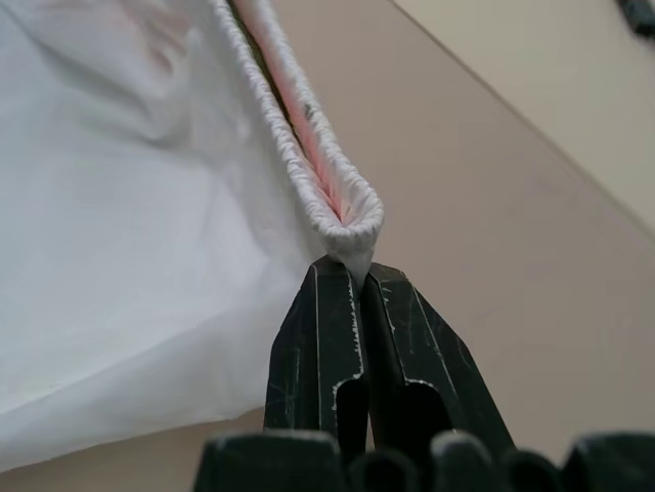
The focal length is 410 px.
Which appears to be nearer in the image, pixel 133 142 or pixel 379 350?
pixel 379 350

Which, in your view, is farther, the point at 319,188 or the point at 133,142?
the point at 133,142

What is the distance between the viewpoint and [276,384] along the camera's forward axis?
0.06 meters

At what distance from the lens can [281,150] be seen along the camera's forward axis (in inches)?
3.67

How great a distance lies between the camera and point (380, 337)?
0.07 m

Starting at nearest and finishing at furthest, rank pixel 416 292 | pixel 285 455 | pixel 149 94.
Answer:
1. pixel 285 455
2. pixel 416 292
3. pixel 149 94

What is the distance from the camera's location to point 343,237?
78 millimetres

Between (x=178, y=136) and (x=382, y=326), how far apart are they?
6.01 inches

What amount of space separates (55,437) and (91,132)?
0.13 metres

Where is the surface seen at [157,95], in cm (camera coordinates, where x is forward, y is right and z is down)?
(18.5, -7.6, -6.9)

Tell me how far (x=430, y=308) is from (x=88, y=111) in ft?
0.62

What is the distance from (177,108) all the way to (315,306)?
15.1 centimetres

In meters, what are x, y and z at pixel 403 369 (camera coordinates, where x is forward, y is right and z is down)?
(0.060, 0.012, 0.018)

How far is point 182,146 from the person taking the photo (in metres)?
0.18

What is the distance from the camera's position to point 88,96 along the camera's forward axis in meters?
0.19

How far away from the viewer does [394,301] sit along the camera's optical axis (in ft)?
0.23

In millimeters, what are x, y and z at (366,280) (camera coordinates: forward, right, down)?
(79, 9, 7)

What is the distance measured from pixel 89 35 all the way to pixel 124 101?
4.1 cm

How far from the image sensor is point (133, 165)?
0.18 meters

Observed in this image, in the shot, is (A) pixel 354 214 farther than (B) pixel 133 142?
No

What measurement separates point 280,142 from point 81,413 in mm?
115

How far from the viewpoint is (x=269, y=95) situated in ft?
0.34

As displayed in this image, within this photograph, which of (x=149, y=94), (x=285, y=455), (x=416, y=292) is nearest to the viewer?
(x=285, y=455)
